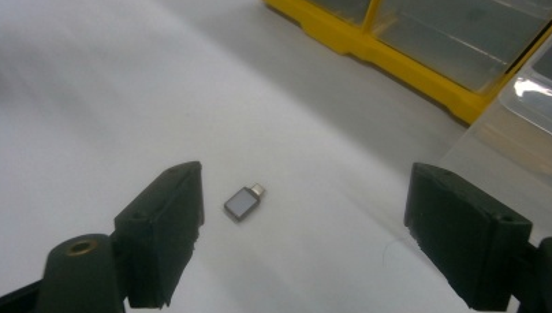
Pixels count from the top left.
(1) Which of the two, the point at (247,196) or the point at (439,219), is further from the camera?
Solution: the point at (247,196)
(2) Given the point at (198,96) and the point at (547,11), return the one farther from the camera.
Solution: the point at (198,96)
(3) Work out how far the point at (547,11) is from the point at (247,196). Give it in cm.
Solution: 21.1cm
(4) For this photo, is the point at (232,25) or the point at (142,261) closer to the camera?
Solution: the point at (142,261)
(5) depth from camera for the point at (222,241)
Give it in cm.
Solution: 17.5cm
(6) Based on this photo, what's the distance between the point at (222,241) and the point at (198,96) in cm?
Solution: 12.5cm
